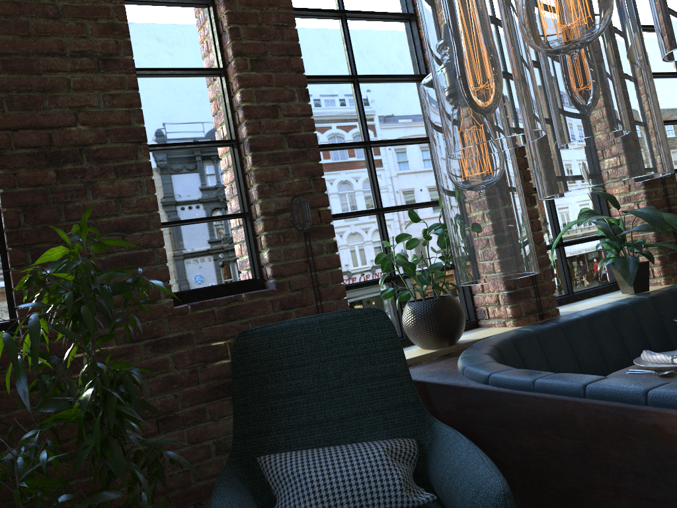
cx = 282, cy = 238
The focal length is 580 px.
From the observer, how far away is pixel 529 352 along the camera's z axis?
255 cm

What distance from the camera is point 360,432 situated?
1964 mm

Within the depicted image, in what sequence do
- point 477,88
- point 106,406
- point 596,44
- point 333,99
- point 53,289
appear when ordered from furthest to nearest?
point 333,99, point 53,289, point 106,406, point 477,88, point 596,44

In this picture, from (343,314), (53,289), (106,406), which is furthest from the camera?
(343,314)

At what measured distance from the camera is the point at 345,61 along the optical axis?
9.68 feet

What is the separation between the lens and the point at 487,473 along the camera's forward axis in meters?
1.47

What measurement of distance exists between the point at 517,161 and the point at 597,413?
1723mm

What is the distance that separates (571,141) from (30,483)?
4.79 ft

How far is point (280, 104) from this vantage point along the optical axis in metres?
2.42

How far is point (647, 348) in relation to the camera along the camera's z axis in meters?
2.85

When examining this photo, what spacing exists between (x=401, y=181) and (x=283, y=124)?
0.86 m

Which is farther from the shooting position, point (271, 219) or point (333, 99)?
point (333, 99)

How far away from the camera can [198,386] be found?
212 centimetres

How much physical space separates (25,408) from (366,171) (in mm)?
1844

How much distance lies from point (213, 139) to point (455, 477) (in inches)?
61.2

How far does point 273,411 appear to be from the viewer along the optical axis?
199cm

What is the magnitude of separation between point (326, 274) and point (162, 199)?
0.73 metres

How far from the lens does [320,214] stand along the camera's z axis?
7.98ft

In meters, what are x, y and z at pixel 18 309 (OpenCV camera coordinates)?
(-0.90, 0.24, 1.99)

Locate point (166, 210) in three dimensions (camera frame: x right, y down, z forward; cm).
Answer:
(-46, -11, 230)

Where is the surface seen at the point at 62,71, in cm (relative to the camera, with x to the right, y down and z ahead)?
(-78, -59, 206)

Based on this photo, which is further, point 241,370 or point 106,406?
point 241,370

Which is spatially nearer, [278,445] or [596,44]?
[596,44]
